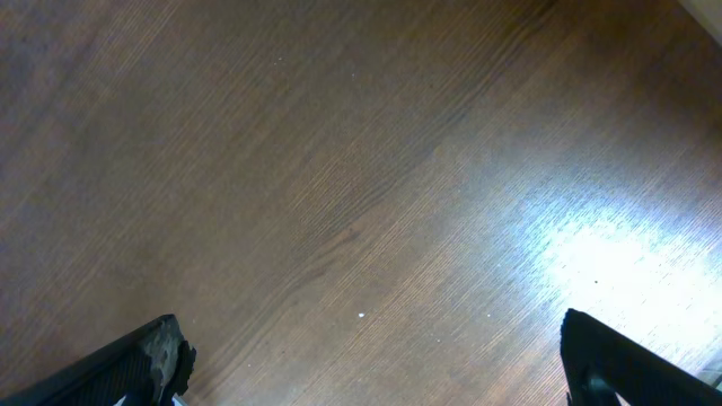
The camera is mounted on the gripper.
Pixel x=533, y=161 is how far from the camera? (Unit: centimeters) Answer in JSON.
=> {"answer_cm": 36.3}
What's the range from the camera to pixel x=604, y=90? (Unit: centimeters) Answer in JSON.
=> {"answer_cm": 35.5}
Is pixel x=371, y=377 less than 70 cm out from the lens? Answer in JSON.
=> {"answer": true}
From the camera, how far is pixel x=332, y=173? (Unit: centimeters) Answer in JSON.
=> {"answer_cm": 36.3}
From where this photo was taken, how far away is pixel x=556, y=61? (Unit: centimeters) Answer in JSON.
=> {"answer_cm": 35.2}
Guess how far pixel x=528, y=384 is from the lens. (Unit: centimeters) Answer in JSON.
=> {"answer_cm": 38.9}
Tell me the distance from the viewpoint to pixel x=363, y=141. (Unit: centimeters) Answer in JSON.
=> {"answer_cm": 36.0}
